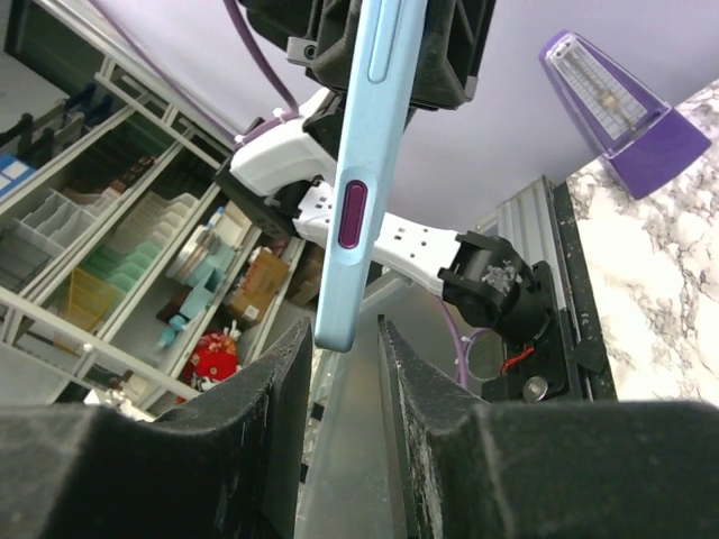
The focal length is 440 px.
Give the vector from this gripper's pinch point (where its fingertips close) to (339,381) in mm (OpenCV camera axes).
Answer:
(-38, 194, 715)

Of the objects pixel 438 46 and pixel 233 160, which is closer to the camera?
pixel 438 46

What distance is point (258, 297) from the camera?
235.8 cm

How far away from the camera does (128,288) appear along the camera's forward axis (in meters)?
2.000

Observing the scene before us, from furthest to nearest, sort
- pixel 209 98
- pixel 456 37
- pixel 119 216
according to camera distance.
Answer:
pixel 119 216
pixel 209 98
pixel 456 37

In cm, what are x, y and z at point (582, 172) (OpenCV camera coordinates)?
(31.8, -14.4, 63.2)

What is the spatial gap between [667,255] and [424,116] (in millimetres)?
389

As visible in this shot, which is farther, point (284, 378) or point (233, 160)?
point (233, 160)

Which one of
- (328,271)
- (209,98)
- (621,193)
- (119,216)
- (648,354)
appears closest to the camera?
(328,271)

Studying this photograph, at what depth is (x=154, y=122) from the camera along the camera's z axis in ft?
7.901

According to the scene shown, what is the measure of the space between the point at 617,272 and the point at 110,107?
2.737 meters

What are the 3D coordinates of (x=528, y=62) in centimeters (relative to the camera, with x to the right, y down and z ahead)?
(22.6, -28.5, 59.5)

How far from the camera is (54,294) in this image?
5.890ft

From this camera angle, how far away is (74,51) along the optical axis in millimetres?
2423

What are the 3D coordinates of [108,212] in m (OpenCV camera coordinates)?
(-1.193, -0.278, 2.053)

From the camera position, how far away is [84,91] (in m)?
2.409

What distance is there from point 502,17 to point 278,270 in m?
2.085

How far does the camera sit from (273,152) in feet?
1.341

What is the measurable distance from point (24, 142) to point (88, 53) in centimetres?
72.4

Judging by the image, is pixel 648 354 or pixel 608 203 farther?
pixel 608 203

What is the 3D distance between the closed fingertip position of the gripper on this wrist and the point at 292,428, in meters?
0.056

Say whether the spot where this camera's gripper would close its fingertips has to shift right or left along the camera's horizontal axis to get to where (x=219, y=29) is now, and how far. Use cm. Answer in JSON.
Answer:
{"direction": "left", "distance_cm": 19.8}

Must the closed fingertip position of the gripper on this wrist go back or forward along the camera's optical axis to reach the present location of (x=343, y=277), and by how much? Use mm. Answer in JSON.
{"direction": "back", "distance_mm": 32}

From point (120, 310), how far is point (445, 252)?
5.961 feet

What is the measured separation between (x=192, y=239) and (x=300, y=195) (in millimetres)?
1912

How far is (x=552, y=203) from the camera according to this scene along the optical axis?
673 millimetres

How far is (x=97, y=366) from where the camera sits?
2026 millimetres
